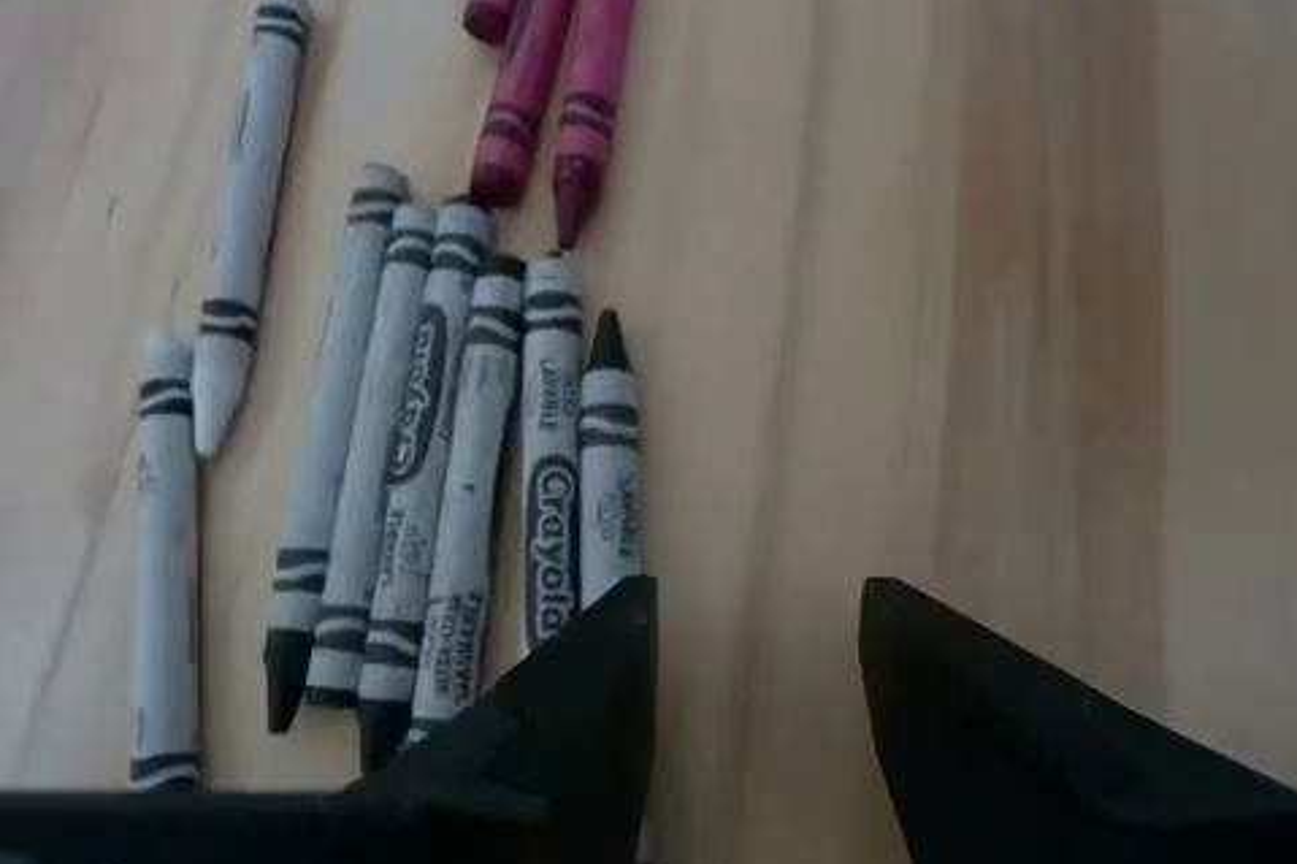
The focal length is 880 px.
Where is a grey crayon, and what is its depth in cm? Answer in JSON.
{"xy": [380, 185], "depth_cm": 14.4}
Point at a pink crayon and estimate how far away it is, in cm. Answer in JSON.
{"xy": [610, 23], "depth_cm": 14.6}
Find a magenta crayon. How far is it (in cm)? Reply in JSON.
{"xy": [548, 23], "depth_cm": 14.7}
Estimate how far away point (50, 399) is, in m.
0.157
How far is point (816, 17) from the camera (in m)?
0.141
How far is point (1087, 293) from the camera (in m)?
0.119
